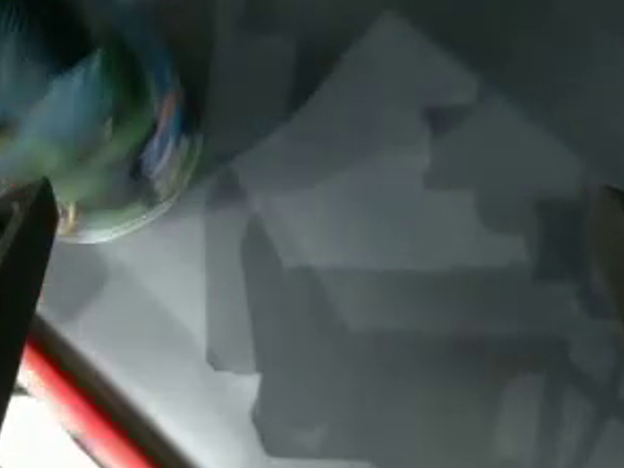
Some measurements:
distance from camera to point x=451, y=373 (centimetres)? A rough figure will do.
Approximately 22 cm.

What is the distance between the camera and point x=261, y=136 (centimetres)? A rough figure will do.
Approximately 23 cm.

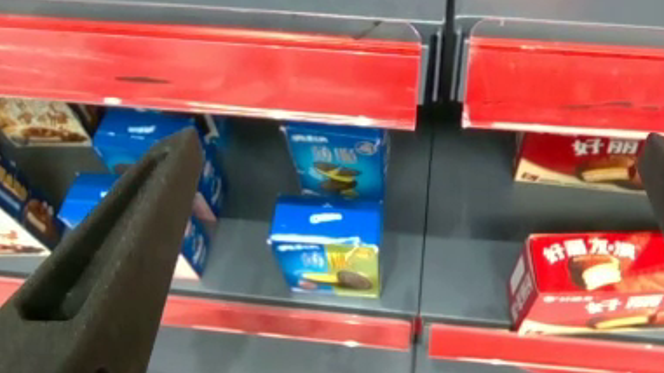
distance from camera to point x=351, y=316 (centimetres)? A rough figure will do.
Approximately 63 cm.

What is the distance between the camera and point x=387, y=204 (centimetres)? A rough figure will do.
Approximately 68 cm.

